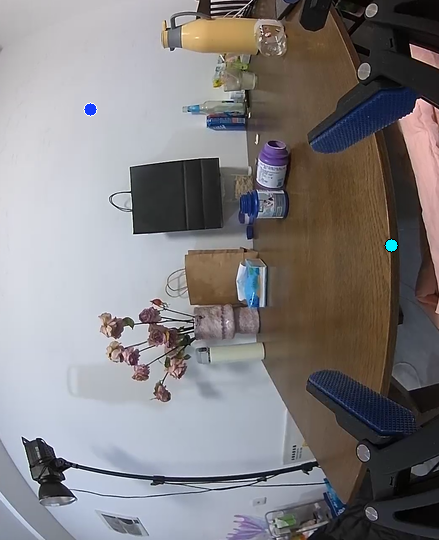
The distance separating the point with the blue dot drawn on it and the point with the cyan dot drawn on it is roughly 1.292 metres.
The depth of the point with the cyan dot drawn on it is 0.210 metres.
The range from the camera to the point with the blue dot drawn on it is 0.932 metres.
